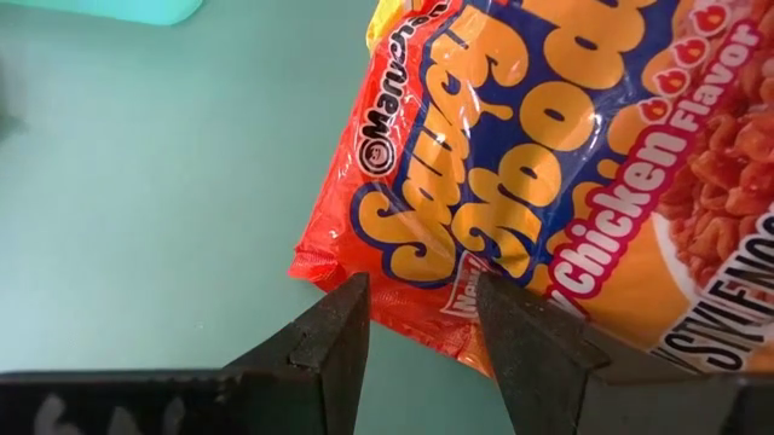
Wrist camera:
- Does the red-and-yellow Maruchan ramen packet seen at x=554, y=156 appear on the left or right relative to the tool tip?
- I'd say right.
